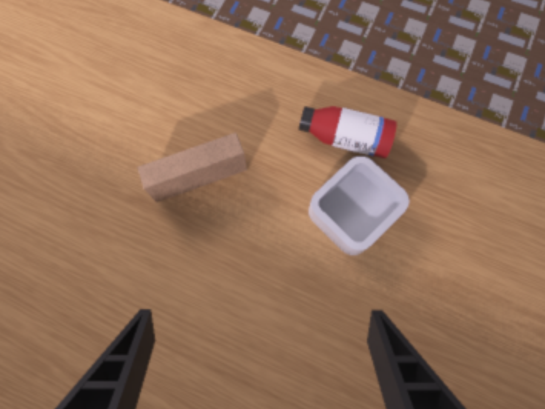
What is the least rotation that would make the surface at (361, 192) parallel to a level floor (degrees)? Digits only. 0
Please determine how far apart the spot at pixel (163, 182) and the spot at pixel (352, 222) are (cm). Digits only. 22
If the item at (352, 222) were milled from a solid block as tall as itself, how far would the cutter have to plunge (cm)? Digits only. 3
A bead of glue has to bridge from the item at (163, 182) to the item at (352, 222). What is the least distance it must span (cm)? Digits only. 9
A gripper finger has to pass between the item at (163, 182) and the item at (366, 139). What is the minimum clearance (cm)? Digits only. 7
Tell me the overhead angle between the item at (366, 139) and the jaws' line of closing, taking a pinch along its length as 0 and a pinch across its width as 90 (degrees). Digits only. 16
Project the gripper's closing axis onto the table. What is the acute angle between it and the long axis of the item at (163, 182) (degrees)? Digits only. 21
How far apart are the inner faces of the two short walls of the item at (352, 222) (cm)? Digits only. 7
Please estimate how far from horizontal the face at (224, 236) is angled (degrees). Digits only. 0
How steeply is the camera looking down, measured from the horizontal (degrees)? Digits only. 74
